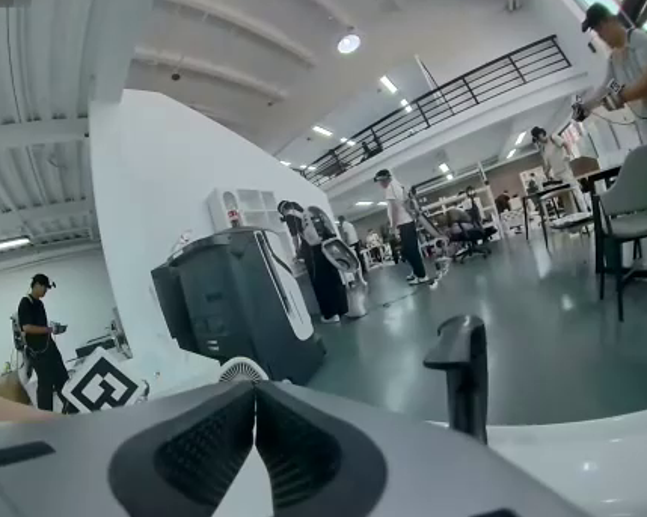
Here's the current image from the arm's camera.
Does pixel (338, 314) sit beyond the 1.5 m mark from the camera?
[A] Yes [B] No
A
Is pixel (255, 258) nearer the camera than pixel (421, 320), or is it the reverse?
[A] pixel (421, 320) [B] pixel (255, 258)
B
What's the depth to pixel (239, 364)?
[A] 0.57 m [B] 0.12 m [C] 0.26 m
C
what is distance of pixel (195, 140) to the camera
[A] 2.54 m [B] 5.39 m [C] 0.56 m [D] 1.20 m
A
